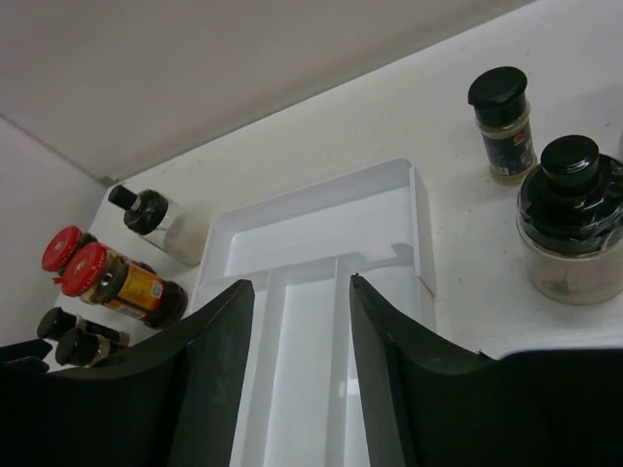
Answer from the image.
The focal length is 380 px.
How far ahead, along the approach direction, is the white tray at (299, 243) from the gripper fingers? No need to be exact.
20 cm

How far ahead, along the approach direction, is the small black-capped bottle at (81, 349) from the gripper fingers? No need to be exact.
9 cm

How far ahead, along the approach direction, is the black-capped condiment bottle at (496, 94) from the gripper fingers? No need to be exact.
18 cm

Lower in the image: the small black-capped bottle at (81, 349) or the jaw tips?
the small black-capped bottle at (81, 349)

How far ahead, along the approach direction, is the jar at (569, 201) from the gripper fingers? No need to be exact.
6 cm

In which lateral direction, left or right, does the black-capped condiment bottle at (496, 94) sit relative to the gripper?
right

